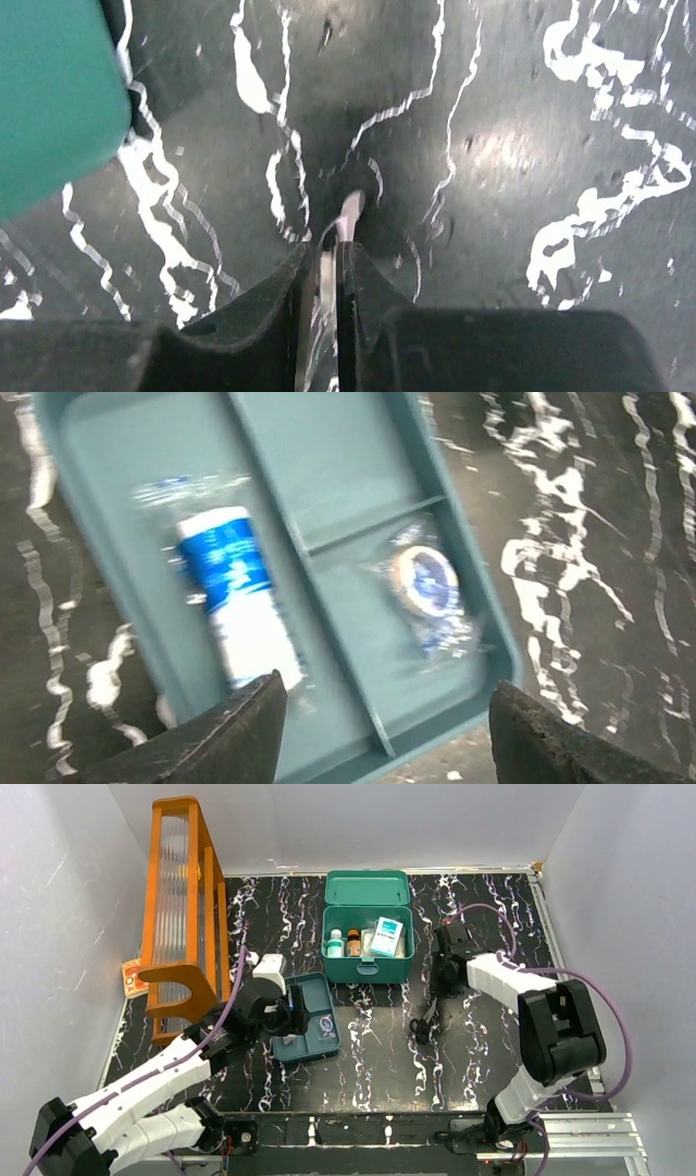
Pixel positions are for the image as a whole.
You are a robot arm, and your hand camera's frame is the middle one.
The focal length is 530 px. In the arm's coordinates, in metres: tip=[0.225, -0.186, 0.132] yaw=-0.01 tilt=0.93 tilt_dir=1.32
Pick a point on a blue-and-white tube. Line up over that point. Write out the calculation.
Blue-and-white tube: pixel (238, 599)
Going straight down, the gripper lands at: (316, 665)
Gap right in the image ≈ -0.038 m
Gap up in the image ≈ 0.030 m
Image right, in the arm's axes = (cos(yaw), sin(yaw)) = (cos(-0.01), sin(-0.01)) = (1.000, -0.010)
Image up, in the arm's axes = (-sin(yaw), cos(yaw)) = (0.010, 1.000)
Move = gap right · image right + gap up · image up = -0.038 · (1.000, -0.010) + 0.030 · (0.010, 1.000) = (-0.038, 0.030) m
Goal = tip + move = (0.225, -0.186) + (-0.038, 0.030) = (0.187, -0.156) m
Distance to move = √((-0.038)² + 0.030²) = 0.048 m
Lined up to begin with (within 0.02 m)? 0.048 ≥ 0.02, so no
